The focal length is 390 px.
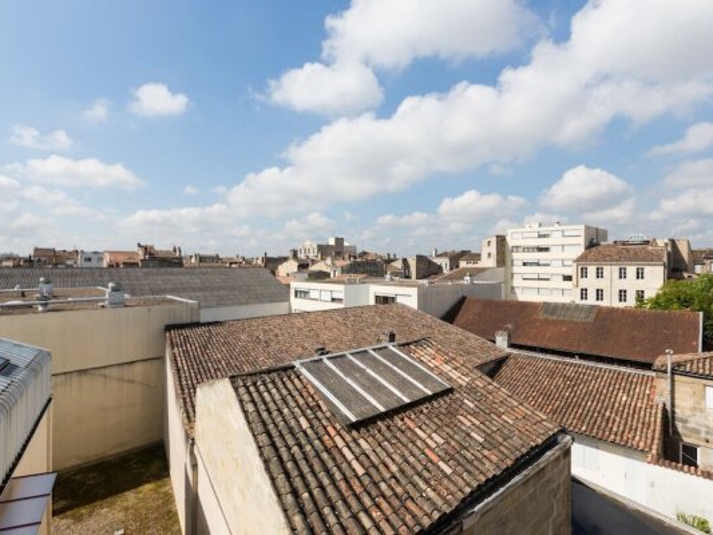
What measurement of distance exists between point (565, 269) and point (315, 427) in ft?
196

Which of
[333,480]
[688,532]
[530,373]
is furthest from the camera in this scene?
[530,373]

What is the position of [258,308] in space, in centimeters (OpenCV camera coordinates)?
(-742, 311, 2931)

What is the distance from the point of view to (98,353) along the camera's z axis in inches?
551

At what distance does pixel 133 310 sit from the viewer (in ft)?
48.8

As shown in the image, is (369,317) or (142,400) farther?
(369,317)

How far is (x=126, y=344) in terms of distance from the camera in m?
14.7

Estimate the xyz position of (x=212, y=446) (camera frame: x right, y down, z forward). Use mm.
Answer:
(-2615, 3229, 6979)

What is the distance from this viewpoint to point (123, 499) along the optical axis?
11.6 m

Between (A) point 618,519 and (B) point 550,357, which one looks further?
(B) point 550,357

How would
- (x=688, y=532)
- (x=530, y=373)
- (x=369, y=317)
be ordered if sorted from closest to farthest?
1. (x=688, y=532)
2. (x=530, y=373)
3. (x=369, y=317)

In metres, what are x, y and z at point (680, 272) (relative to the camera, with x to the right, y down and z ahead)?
(43.87, 0.68, 53.33)

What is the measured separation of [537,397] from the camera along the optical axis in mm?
15009

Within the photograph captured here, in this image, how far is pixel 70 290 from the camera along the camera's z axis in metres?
20.3

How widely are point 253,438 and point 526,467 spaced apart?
439 cm

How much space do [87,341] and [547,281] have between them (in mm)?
59005

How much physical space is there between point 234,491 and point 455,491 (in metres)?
3.28

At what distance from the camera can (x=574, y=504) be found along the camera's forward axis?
1045 cm

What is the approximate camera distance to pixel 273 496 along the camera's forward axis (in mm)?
4622

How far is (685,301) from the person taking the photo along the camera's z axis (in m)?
29.3

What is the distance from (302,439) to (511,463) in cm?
322

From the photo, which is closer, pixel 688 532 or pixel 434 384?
pixel 434 384

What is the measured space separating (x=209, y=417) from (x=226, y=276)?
1032 inches
